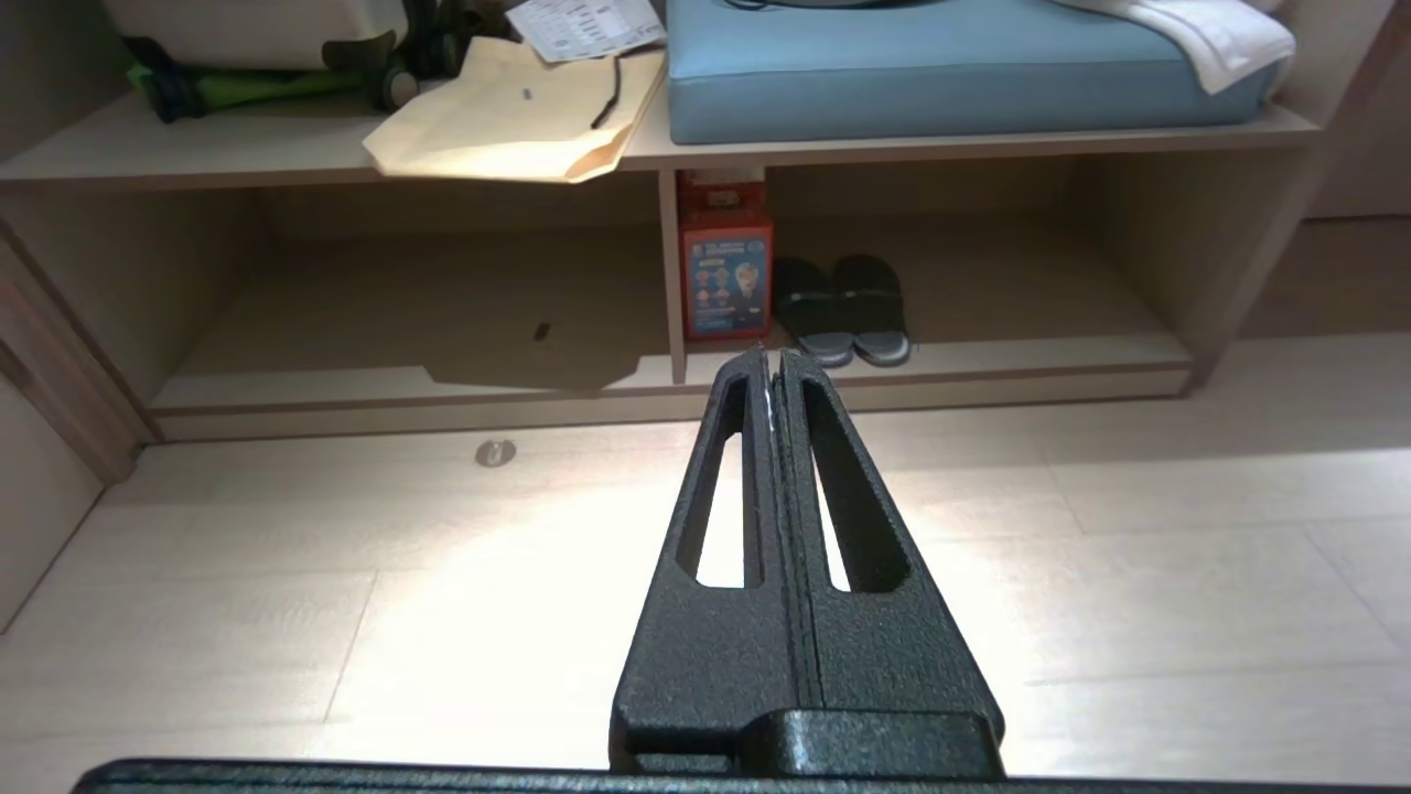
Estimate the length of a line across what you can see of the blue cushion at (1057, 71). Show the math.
Real size ≈ 70.5 cm
Edge pixels: (669, 71), (1274, 71)
Size in the image = 1274 − 669 = 605 px
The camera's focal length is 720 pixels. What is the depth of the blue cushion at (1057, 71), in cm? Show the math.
Depth = focal length × real size ÷ size in the image = 720 × 70.5 ÷ 605 = 83.9 cm
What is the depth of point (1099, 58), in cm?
82.2
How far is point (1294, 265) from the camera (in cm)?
140.7
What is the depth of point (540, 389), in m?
1.07
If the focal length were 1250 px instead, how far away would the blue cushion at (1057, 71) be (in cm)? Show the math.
Depth = focal length × real size ÷ size in the image = 1250 × 70.5 ÷ 605 = 145.7 cm
